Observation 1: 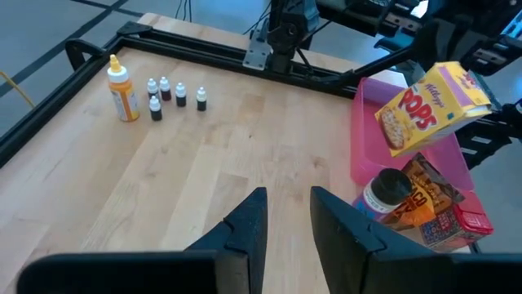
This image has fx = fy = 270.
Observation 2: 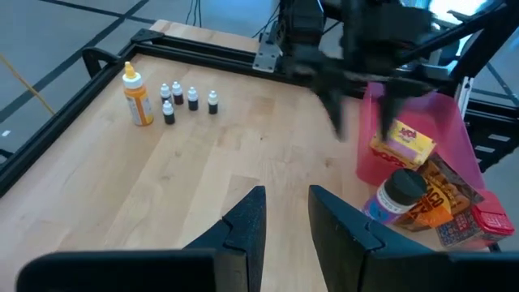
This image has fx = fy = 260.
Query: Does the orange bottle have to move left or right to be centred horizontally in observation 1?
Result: Right.
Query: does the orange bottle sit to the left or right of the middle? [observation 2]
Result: Left.
